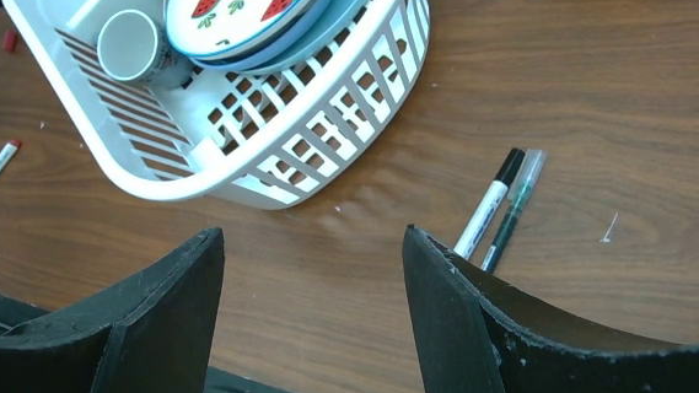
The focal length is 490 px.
Q: If the camera had to dodge the dark pen near (516, 206), which way should it dodge, left or right?
A: Left.
Q: If the photo were rotated 360 degrees, which side would the black cap near (510, 166) end up on, left or right?
A: Right.
